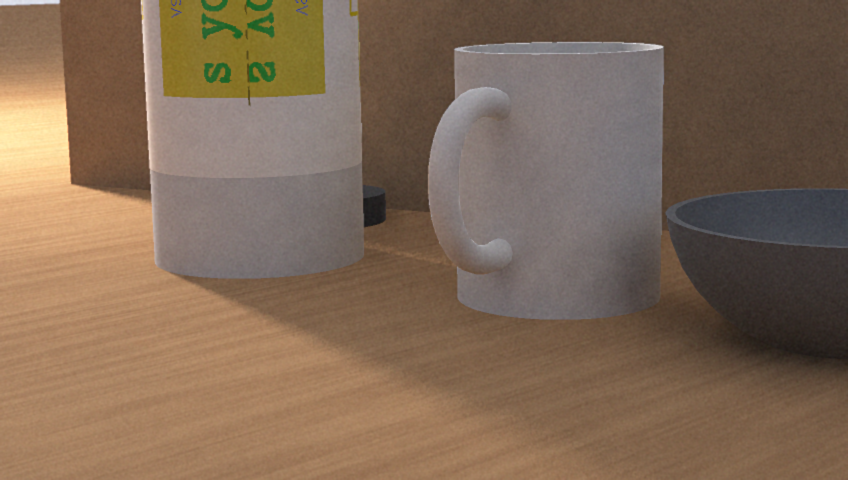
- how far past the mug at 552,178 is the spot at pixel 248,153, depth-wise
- 7.5 cm
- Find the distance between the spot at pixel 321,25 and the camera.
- 57.2 cm
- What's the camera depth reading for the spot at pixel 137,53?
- 80.1 cm
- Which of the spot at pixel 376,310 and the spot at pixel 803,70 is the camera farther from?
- The spot at pixel 803,70
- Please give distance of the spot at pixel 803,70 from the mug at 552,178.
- 18.1 cm
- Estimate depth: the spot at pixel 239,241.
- 57.5 cm
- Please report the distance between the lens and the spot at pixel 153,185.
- 59.7 cm
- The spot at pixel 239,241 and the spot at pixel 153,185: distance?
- 4.9 cm
